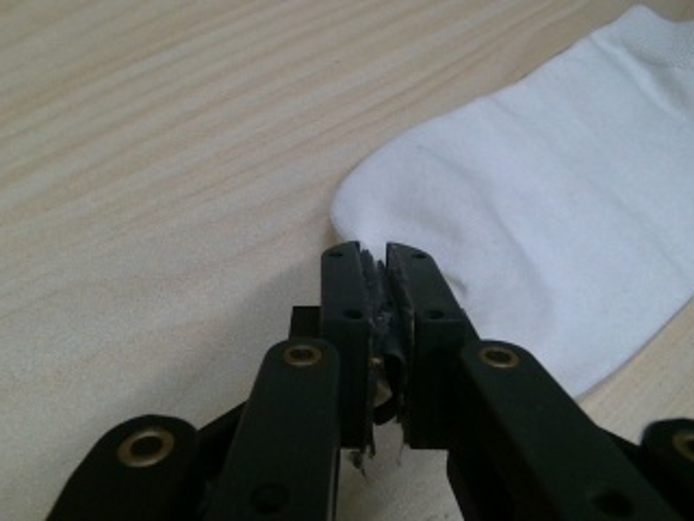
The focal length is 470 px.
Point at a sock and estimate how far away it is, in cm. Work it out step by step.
Location: (584, 189)
Edges: (519, 86), (683, 304)
Apparent size = sqrt((683 - 519)^2 + (304 - 86)^2) = 273 px
Real size ≈ 8.2 cm
Distance from the camera = focal length * real size / apparent size = 470 * 8.2 / 273 = 14.1 cm
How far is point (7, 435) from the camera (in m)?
0.093
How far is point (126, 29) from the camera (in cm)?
14.1
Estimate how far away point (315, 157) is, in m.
0.132
